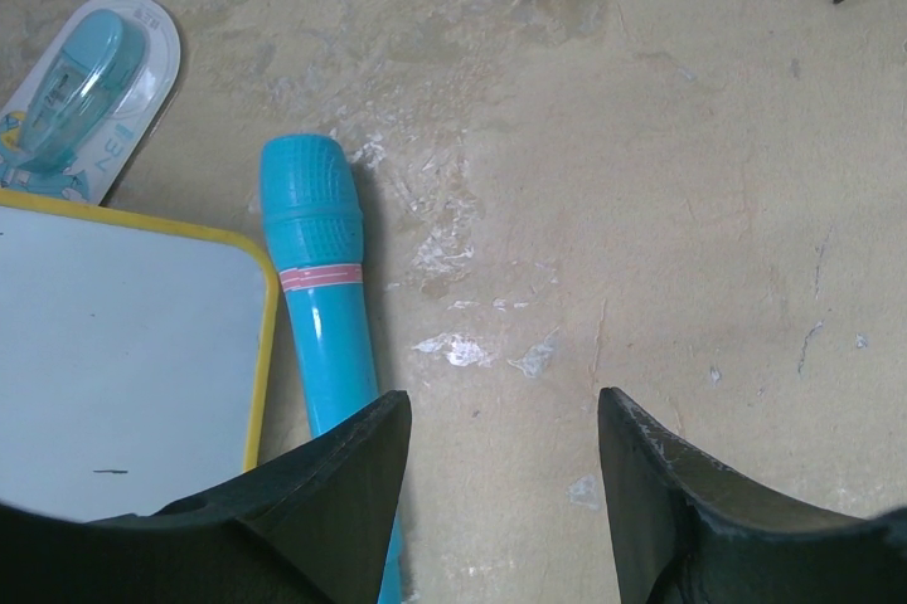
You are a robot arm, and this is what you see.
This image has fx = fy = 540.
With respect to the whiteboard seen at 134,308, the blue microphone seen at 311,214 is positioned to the right in the frame.
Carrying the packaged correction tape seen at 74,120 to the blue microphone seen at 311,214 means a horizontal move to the right in the frame.
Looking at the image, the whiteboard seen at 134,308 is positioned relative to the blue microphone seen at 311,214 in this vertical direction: down.
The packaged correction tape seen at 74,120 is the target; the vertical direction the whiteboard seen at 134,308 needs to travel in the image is up.
